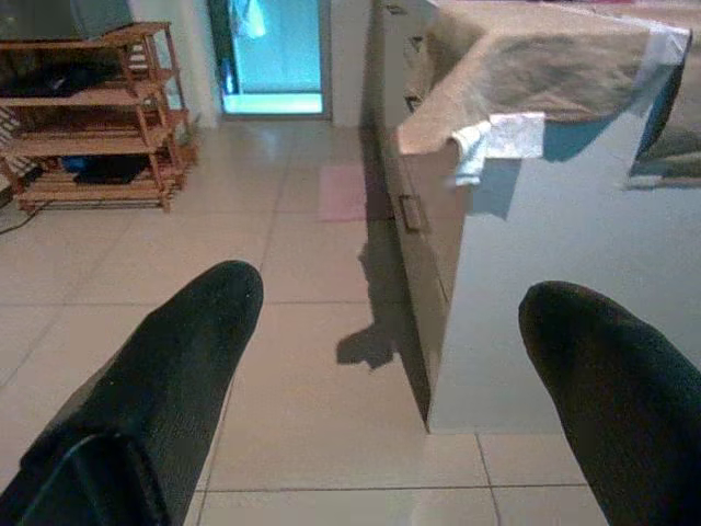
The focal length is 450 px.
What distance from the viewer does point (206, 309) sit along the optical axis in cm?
7.8

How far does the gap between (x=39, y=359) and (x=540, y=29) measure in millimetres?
1201

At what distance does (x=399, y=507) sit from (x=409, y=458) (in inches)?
3.69

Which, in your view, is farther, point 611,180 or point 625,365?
point 611,180

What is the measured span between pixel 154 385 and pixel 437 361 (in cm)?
78.9

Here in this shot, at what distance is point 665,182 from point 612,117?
0.128 m

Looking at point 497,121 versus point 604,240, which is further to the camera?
point 604,240

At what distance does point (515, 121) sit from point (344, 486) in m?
0.687

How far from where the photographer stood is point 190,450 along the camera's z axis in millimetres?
71

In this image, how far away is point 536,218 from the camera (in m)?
0.592

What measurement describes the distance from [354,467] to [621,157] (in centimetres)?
68.6

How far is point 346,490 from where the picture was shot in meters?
0.816

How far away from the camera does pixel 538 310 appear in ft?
0.318

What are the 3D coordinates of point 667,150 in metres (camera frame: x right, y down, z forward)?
(0.369, -0.132, 0.519)

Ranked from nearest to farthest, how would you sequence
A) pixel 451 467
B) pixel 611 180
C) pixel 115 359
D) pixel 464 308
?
1. pixel 115 359
2. pixel 611 180
3. pixel 464 308
4. pixel 451 467

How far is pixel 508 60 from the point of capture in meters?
0.451

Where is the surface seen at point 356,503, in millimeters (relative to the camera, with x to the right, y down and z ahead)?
(5, 434, 797)

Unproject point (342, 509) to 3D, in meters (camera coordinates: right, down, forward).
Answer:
(-0.020, 0.440, 0.790)

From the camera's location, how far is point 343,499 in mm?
803

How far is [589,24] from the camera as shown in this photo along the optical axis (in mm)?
464

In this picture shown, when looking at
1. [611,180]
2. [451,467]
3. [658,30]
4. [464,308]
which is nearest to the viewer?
[658,30]

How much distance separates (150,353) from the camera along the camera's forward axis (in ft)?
0.216

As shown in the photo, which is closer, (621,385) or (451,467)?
(621,385)
